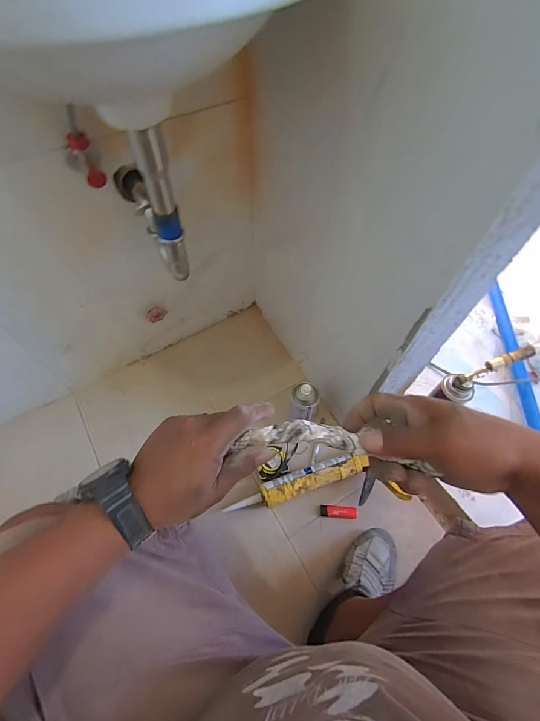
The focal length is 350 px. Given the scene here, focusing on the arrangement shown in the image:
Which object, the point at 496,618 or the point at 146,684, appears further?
the point at 496,618

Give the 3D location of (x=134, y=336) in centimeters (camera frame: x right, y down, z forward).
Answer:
(-34.4, -6.0, 88.6)

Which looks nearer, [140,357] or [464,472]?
[464,472]

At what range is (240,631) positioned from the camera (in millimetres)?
396

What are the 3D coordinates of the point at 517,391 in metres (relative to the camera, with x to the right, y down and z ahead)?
(0.618, 0.076, 0.871)

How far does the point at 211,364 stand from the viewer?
3.188ft

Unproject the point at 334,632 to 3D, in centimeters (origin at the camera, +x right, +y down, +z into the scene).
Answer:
(10.5, 44.0, 57.4)

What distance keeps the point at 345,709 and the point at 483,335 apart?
0.920 meters

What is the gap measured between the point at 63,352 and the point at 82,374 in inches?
4.08

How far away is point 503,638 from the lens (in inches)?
14.97

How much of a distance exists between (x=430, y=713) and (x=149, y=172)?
0.578 m

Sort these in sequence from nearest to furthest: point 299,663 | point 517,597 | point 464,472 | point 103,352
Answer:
point 464,472, point 299,663, point 517,597, point 103,352

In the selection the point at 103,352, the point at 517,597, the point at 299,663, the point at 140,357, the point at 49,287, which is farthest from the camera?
the point at 140,357

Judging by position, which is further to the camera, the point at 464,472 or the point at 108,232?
the point at 108,232

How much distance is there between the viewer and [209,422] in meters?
0.305

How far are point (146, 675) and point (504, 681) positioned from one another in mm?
357

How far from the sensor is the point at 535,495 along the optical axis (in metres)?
0.259

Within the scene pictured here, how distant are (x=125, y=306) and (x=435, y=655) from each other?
2.658ft

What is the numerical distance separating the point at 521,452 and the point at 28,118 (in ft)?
2.416

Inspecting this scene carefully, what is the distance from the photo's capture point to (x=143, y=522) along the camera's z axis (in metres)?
0.285

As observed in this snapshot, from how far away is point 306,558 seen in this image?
0.747 metres

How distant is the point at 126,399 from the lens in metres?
0.904

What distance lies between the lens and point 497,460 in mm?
253
